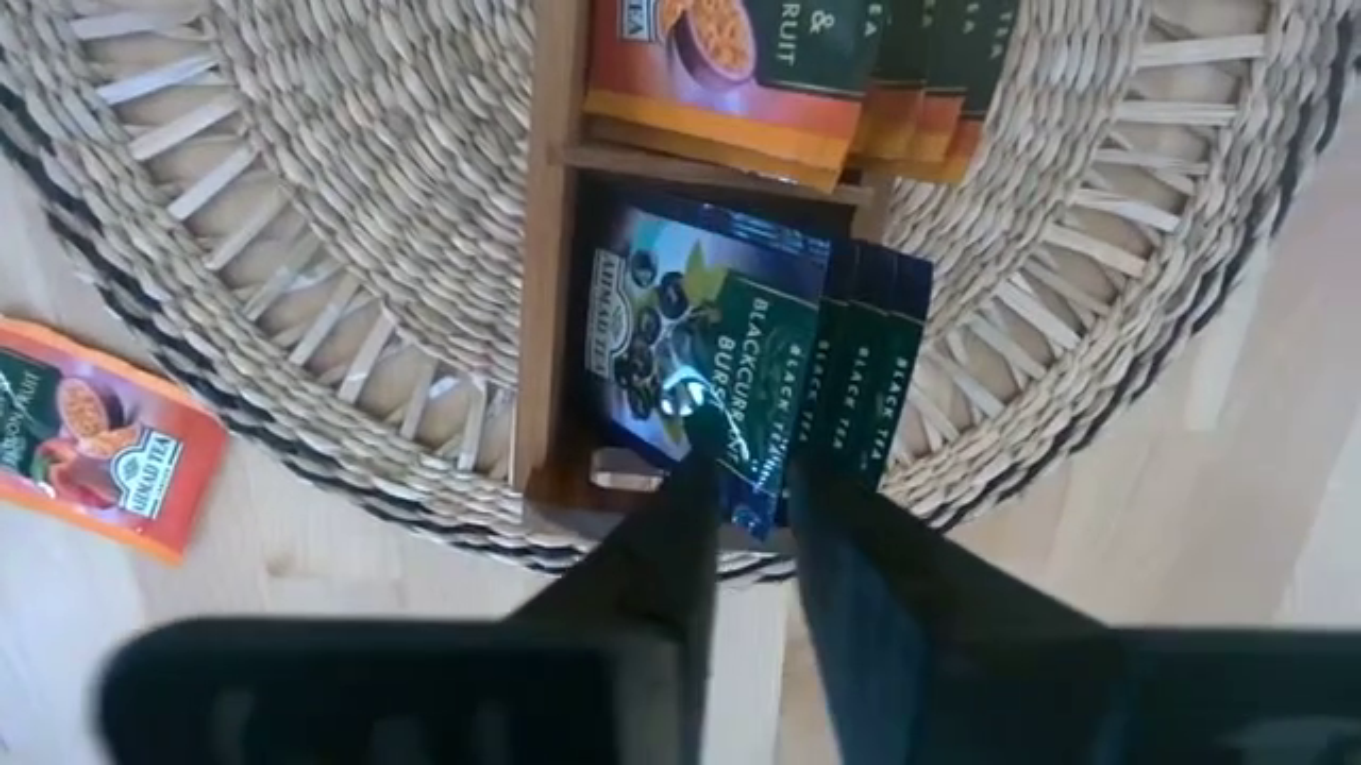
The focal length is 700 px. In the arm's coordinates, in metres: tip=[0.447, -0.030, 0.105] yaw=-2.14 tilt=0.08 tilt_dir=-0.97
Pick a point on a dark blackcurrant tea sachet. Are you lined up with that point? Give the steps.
Dark blackcurrant tea sachet: at (681, 362)
Where the gripper would land: (726, 414)
Error right in the picture ≈ -0.010 m
Error up in the picture ≈ 0.009 m
Picture right, in the arm's axes = (cos(yaw), sin(yaw)) = (cos(-2.14), sin(-2.14)) = (-0.539, -0.842)
Picture up, in the arm's axes = (-sin(yaw), cos(yaw)) = (0.842, -0.539)
Move = error right · picture right + error up · picture up = -0.010 · (-0.539, -0.842) + 0.009 · (0.842, -0.539) = (0.013, 0.004) m
Goal = tip + move = (0.447, -0.030) + (0.013, 0.004) = (0.460, -0.026) m
Length of the move = √(0.013² + 0.004²) = 0.014 m
Lined up (within 0.02 m)? 0.014 < 0.02, so yes
